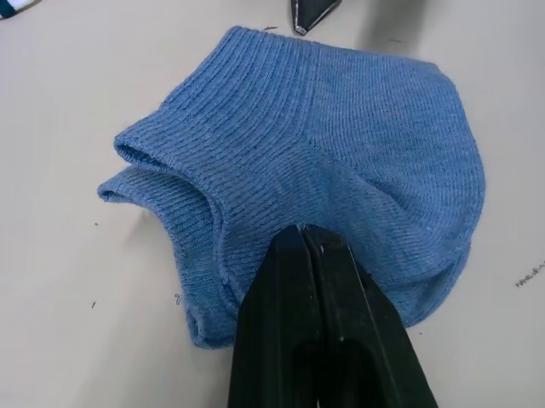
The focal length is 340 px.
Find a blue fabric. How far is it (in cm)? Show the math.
Pixel: (288, 131)
Edge pixels: (107, 200), (480, 159)
Apparent size = √((480 - 107)² + (200 - 159)²) = 375 px
Actual size ≈ 10.8 cm
Depth = focal length × actual size / apparent size = 340 × 10.8 / 375 = 9.8 cm
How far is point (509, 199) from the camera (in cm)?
11.3
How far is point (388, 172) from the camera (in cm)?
10.2
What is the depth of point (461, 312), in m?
0.095
